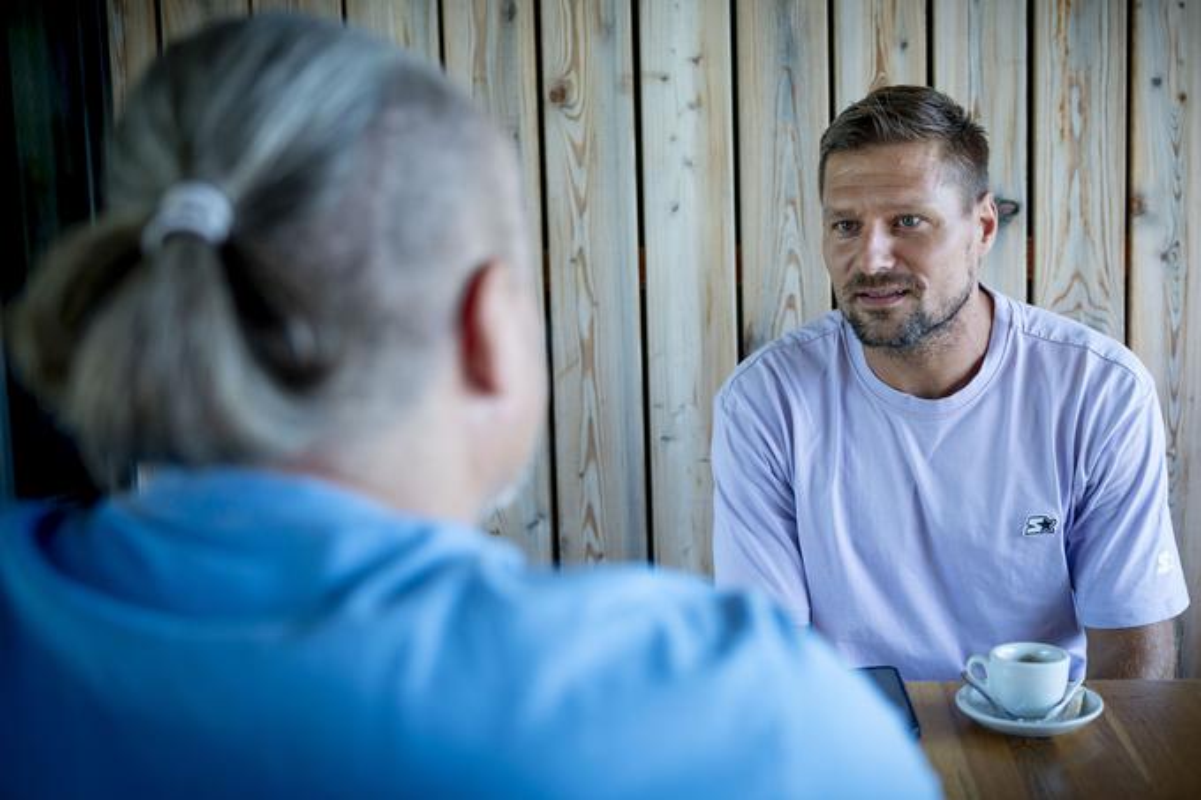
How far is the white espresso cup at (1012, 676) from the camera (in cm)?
120.8
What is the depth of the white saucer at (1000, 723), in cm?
119.8
